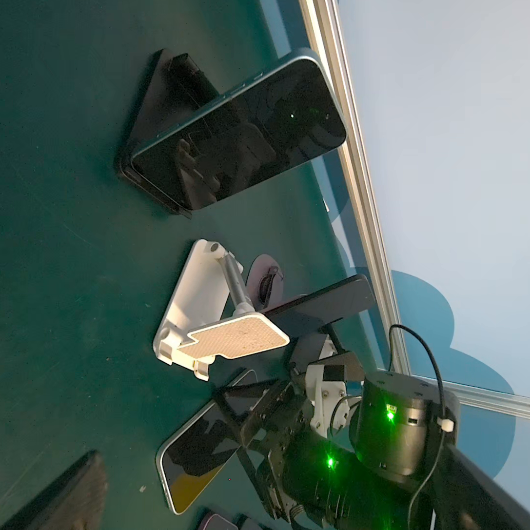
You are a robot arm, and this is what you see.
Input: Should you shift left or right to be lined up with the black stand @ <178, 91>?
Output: left
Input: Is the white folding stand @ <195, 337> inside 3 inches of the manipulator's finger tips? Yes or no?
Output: No.
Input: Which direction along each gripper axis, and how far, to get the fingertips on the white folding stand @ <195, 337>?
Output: Left by 2.3 inches, then down by 2.8 inches, then forward by 5.8 inches.
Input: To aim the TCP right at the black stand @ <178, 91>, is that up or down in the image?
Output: up
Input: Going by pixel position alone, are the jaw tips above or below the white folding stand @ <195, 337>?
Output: Below.
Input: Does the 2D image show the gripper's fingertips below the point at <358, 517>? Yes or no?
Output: No.
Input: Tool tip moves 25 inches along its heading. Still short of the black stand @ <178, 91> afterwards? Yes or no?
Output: No.
